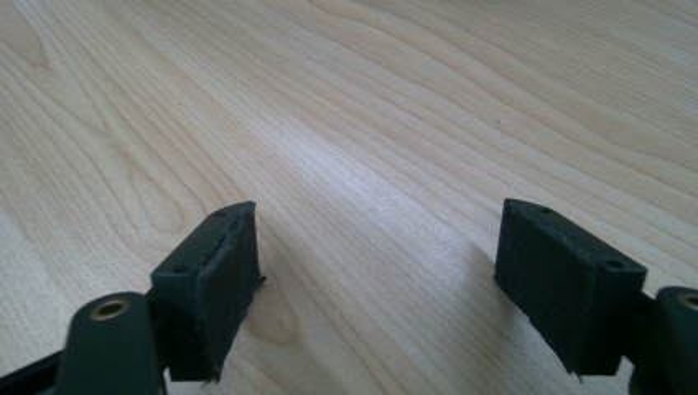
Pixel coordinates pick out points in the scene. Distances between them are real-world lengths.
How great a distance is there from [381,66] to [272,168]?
6.5cm

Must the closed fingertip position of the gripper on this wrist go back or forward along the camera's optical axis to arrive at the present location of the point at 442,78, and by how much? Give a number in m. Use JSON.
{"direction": "forward", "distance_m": 0.033}

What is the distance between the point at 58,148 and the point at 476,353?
0.15 metres

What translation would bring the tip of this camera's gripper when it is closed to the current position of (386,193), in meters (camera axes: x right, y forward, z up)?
(0.004, 0.006, 0.008)

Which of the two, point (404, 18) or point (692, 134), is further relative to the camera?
point (404, 18)

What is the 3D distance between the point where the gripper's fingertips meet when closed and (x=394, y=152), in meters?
0.03

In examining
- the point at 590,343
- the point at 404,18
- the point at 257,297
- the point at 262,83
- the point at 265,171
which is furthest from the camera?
the point at 404,18

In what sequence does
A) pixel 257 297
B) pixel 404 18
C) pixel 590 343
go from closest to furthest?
1. pixel 590 343
2. pixel 257 297
3. pixel 404 18

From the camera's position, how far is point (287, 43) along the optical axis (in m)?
0.16

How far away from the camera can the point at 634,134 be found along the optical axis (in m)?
0.13

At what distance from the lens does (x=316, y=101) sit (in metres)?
0.14

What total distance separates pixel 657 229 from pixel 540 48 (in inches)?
3.45

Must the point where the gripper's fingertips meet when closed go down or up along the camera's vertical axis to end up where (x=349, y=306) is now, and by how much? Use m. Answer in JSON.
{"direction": "down", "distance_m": 0.024}

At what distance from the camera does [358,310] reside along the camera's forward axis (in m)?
0.10

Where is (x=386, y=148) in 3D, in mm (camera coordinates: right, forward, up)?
(13, 128, 17)

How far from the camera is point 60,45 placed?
6.16 inches

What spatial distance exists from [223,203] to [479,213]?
0.273 ft

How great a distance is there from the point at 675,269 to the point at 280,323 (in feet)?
0.38

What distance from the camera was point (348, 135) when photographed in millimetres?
131

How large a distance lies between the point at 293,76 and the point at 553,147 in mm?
103

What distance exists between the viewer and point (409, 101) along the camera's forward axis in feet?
0.46

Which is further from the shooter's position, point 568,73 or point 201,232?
point 568,73

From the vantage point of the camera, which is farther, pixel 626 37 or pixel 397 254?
pixel 626 37

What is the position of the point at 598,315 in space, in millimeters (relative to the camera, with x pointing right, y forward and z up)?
(42, 60, -20)

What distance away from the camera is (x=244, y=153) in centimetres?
12.7

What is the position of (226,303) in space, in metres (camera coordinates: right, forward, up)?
(-0.024, 0.070, -0.021)

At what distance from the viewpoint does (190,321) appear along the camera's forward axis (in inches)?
2.40
